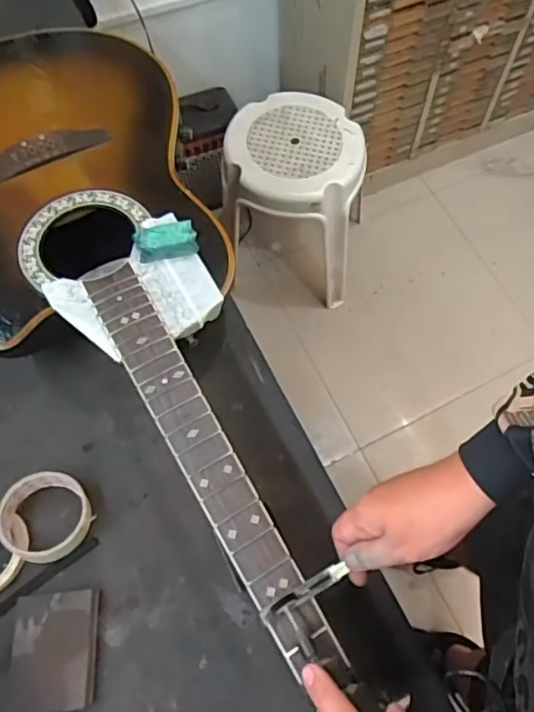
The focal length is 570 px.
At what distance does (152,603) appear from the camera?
0.622 m

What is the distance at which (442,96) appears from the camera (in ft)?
4.848

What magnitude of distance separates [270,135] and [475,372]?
31.99 inches

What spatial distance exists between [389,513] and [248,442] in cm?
25.6

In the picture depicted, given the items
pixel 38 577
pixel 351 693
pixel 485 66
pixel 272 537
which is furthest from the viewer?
pixel 485 66

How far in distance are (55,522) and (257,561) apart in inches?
9.81

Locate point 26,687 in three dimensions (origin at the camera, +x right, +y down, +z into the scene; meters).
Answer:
(-0.220, 0.307, 0.579)

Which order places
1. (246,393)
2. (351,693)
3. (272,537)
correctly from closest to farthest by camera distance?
(351,693)
(272,537)
(246,393)

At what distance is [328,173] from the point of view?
1234 mm

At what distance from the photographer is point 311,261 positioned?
1.588 m

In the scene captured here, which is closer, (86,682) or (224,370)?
(86,682)

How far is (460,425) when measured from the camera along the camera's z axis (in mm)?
1459

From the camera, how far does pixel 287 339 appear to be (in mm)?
1562

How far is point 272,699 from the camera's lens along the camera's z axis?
0.578 m

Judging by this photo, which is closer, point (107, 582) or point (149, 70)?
point (107, 582)

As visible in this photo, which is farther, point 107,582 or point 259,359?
point 259,359

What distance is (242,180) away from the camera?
1249mm

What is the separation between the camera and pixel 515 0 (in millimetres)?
1266

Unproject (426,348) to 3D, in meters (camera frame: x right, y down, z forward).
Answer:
(0.447, -0.024, 1.556)

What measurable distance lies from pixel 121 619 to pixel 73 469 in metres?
0.166

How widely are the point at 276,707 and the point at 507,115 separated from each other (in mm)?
1715

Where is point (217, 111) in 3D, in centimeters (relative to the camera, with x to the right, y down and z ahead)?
(-13.3, -68.7, 159.8)

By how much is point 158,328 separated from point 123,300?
1.98 inches
